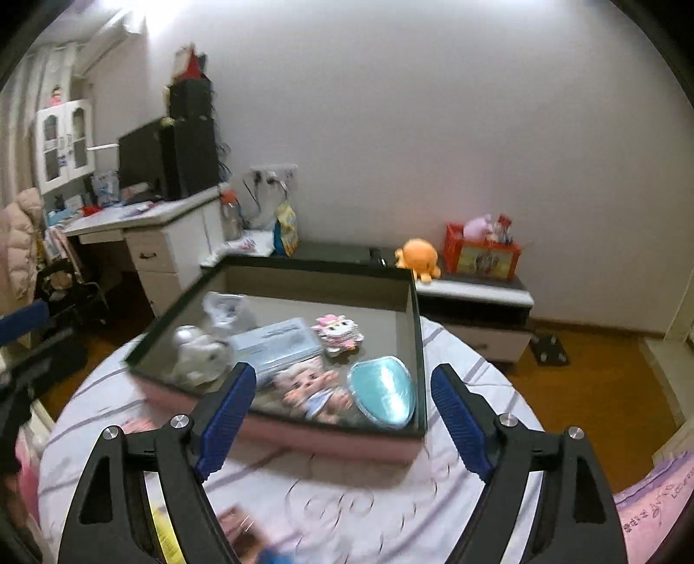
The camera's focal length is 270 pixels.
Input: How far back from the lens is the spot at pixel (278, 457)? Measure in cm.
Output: about 18.8 centimetres
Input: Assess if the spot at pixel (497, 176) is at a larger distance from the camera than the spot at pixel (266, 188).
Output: no
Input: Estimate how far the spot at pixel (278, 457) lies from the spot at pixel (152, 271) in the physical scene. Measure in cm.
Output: about 112.1 centimetres
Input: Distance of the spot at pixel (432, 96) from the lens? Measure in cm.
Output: about 85.7 centimetres
